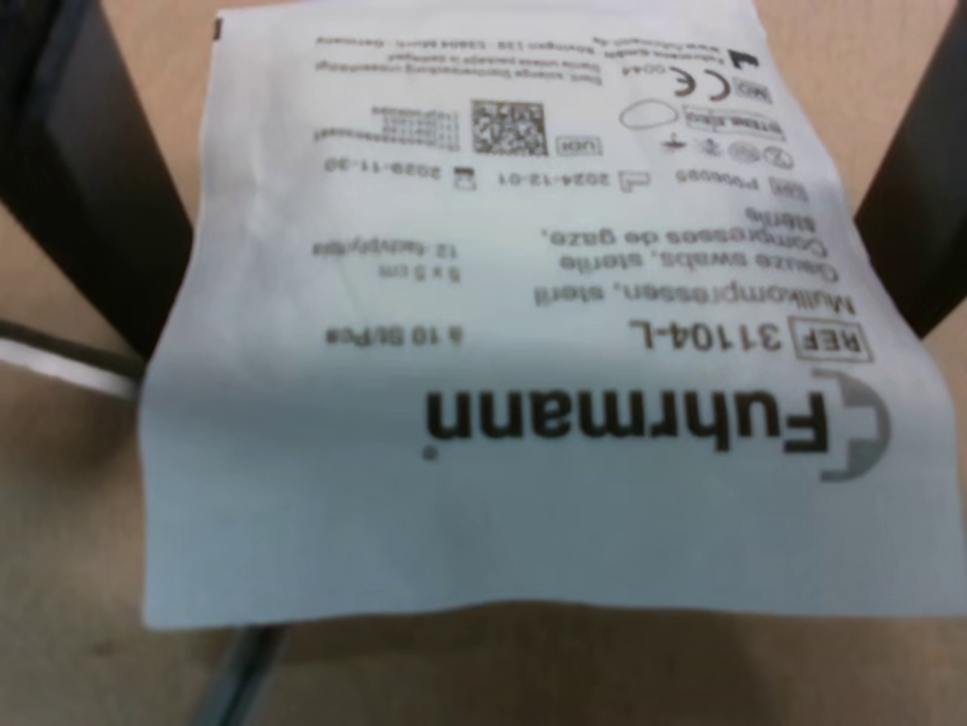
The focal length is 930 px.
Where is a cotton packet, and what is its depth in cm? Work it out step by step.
Pixel: (512, 327)
Opposite edges: (172, 316), (892, 303)
Span in pixels = sqrt((892 - 172)**2 + (316 - 303)**2) = 720 px
Actual span ~ 6.9 cm
Distance = focal length * actual span / span in pixels = 930 * 6.9 / 720 = 8.9 cm
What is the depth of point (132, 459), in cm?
10.5
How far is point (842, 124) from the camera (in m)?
0.155
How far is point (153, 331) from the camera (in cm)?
10.4
